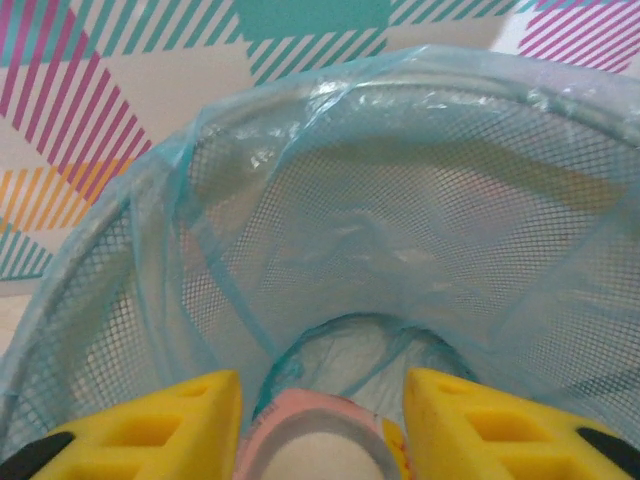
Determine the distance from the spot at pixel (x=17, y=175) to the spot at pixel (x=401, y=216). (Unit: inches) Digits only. 12.2
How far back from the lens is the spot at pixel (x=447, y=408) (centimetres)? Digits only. 7.0
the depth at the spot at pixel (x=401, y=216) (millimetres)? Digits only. 242
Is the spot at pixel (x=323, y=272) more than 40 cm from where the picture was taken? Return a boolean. false
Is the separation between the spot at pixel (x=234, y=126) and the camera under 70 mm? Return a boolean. false
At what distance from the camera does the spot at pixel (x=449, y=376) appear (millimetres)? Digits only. 83
